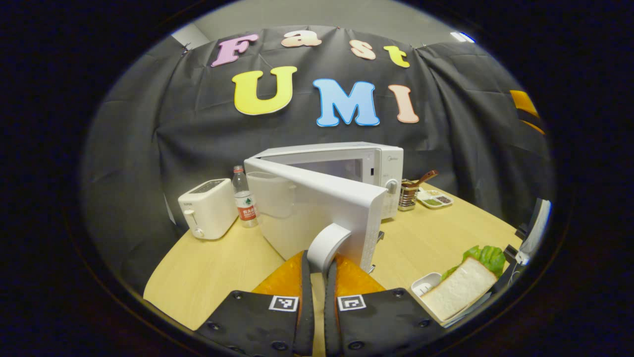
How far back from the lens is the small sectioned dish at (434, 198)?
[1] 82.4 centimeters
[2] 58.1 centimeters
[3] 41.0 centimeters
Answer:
2
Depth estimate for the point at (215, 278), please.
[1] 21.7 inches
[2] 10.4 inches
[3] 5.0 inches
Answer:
2
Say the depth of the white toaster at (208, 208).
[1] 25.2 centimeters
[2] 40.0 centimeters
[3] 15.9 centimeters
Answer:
2
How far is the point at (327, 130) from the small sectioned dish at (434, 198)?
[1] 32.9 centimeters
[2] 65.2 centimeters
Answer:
2
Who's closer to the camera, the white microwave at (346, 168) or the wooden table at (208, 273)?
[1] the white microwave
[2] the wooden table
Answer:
2
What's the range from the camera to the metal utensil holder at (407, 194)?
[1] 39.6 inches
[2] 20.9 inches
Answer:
2
